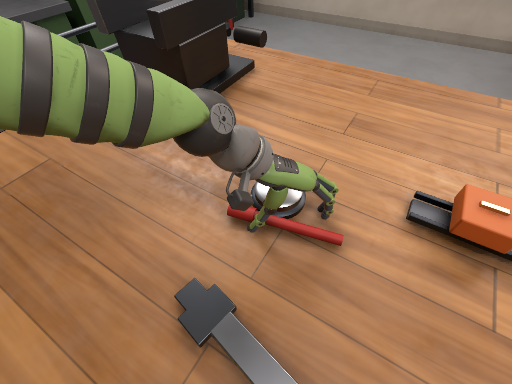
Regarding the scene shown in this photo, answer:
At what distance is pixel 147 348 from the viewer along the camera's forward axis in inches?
14.14

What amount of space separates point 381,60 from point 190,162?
122.55 inches

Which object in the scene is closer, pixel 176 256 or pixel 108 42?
pixel 176 256

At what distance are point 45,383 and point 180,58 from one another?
69.0 centimetres

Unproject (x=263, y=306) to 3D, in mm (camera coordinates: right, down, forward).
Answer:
(11, 172, 393)

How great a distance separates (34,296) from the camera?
40.9cm

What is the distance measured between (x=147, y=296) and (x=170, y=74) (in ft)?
1.976

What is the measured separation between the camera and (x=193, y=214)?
50.7 cm

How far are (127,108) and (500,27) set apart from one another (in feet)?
13.856

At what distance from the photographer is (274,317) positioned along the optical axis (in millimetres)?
382

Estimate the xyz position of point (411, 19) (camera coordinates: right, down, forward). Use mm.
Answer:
(1918, -2127, 3217)

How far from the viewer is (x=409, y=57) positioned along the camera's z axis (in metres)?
2.948

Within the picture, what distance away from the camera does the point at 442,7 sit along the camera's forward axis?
9.852ft

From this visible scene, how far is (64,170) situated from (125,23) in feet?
1.484

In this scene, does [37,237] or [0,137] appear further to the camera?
[0,137]

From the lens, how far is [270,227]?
484 mm

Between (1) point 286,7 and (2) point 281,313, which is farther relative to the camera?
(1) point 286,7

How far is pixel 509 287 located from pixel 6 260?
2.707 feet

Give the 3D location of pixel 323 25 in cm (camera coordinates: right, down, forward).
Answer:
(95.5, -235.6, 369.1)

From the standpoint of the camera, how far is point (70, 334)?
0.373m

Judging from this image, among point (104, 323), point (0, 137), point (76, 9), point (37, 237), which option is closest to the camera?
point (104, 323)

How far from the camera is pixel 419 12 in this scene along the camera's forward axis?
3.136 meters

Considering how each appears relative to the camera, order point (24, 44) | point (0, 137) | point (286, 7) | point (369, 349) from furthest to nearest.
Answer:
point (286, 7) → point (0, 137) → point (369, 349) → point (24, 44)
